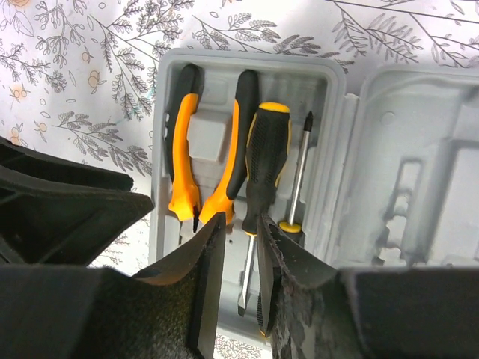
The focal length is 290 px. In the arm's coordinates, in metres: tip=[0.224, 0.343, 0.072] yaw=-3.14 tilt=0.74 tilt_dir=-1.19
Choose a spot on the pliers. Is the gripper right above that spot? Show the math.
Pliers: pixel (185, 203)
Spot straight below the gripper: (261, 201)
Error right in the picture ≈ -0.057 m
Error up in the picture ≈ -0.008 m
Picture right, in the arm's axes = (cos(yaw), sin(yaw)) = (cos(-3.14), sin(-3.14)) = (-1.000, -0.002)
Picture up, in the arm's axes = (-sin(yaw), cos(yaw)) = (0.002, -1.000)
Move = error right * picture right + error up * picture up = -0.057 * (-1.000, -0.002) + (-0.008) * (0.002, -1.000) = (0.057, 0.008) m
Target = tip + move = (0.224, 0.343) + (0.057, 0.008) = (0.281, 0.351) m
Distance to move = sqrt(0.057^2 + 0.008^2) = 0.058 m
Lined up (within 0.02 m)? 0.058 >= 0.02, so no
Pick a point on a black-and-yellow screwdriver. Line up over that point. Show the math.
Black-and-yellow screwdriver: pixel (270, 132)
Spot straight below the gripper: (261, 201)
Error right in the picture ≈ 0.006 m
Error up in the picture ≈ 0.043 m
Picture right, in the arm's axes = (cos(yaw), sin(yaw)) = (cos(-3.14), sin(-3.14)) = (-1.000, -0.002)
Picture up, in the arm's axes = (-sin(yaw), cos(yaw)) = (0.002, -1.000)
Move = error right * picture right + error up * picture up = 0.006 * (-1.000, -0.002) + 0.043 * (0.002, -1.000) = (-0.006, -0.043) m
Target = tip + move = (0.224, 0.343) + (-0.006, -0.043) = (0.218, 0.300) m
Distance to move = sqrt((-0.006)^2 + (-0.043)^2) = 0.043 m
Lined up before moving (within 0.02 m)? 0.043 >= 0.02, so no
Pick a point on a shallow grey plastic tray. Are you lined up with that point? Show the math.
Shallow grey plastic tray: pixel (391, 175)
Spot straight below the gripper: (261, 201)
Error right in the picture ≈ 0.078 m
Error up in the picture ≈ 0.016 m
Picture right, in the arm's axes = (cos(yaw), sin(yaw)) = (cos(-3.14), sin(-3.14)) = (-1.000, -0.002)
Picture up, in the arm's axes = (-sin(yaw), cos(yaw)) = (0.002, -1.000)
Move = error right * picture right + error up * picture up = 0.078 * (-1.000, -0.002) + 0.016 * (0.002, -1.000) = (-0.078, -0.016) m
Target = tip + move = (0.224, 0.343) + (-0.078, -0.016) = (0.146, 0.327) m
Distance to move = sqrt((-0.078)^2 + (-0.016)^2) = 0.080 m
Lined up (within 0.02 m)? 0.080 >= 0.02, so no
